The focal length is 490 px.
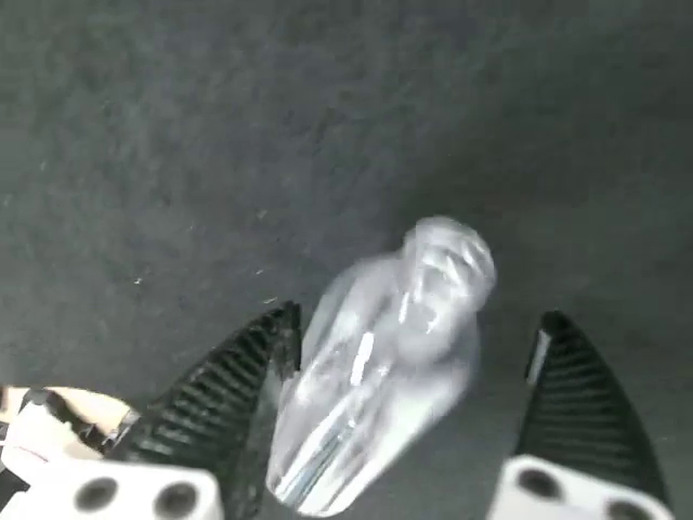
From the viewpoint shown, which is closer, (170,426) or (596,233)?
(170,426)

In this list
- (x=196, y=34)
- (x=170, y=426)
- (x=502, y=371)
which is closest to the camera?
(x=170, y=426)

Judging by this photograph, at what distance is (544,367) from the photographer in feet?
0.34

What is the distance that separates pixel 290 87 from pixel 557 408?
88mm

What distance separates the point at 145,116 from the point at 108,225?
0.04m

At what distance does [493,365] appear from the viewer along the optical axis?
0.15 meters

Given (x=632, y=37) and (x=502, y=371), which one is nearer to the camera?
(x=632, y=37)

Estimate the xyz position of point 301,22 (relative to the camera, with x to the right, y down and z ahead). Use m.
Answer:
(-0.008, -0.049, 0.104)

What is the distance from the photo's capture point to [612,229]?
115mm

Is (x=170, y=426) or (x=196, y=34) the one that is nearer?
(x=170, y=426)

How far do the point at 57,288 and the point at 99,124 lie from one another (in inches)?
3.10

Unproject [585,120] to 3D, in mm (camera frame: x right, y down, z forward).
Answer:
(51, -28, 102)

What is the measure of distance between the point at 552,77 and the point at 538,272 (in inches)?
1.97

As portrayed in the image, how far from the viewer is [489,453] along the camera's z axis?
0.18 m

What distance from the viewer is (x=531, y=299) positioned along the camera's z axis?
0.13 meters

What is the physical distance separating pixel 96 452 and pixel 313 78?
0.750 feet

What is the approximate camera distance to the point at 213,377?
102 mm

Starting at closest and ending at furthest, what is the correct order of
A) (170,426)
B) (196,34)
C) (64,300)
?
1. (170,426)
2. (196,34)
3. (64,300)

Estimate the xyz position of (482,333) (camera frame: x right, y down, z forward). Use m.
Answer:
(0.042, 0.023, 0.145)

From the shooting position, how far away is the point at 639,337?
13.2 centimetres

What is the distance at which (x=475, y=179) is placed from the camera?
0.12 meters

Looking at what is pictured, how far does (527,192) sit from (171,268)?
4.37 inches

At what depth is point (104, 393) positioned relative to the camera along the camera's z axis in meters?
0.22
